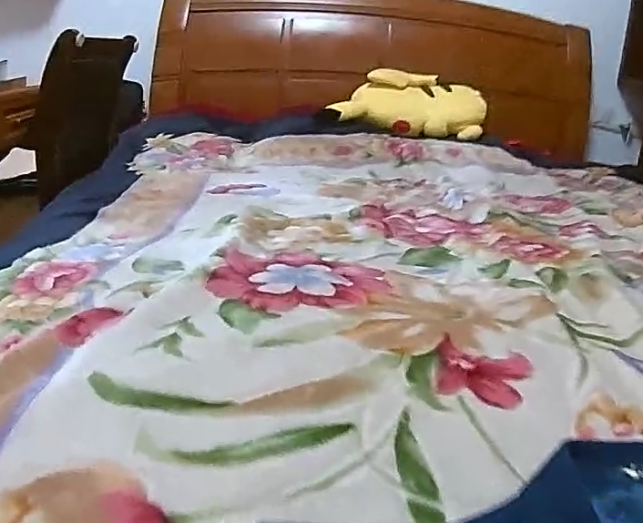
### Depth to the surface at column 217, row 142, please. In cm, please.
141.5cm

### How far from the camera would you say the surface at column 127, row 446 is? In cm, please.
33.2cm

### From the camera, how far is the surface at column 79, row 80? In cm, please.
111.3cm

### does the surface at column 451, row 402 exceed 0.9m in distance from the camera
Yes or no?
no

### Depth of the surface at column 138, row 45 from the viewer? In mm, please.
1724mm

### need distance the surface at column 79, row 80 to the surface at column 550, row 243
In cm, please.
100.1cm

